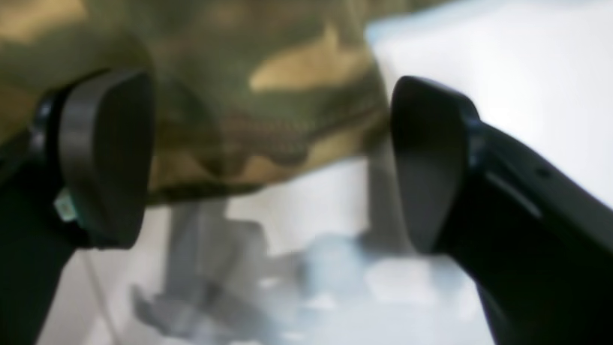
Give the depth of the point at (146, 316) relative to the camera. 6.3 in.
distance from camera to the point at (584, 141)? 4.9 in.
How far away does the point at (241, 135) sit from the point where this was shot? 4.2 in.
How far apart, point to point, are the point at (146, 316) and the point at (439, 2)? 5.9 in.
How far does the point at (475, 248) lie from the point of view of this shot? 3.1 in.
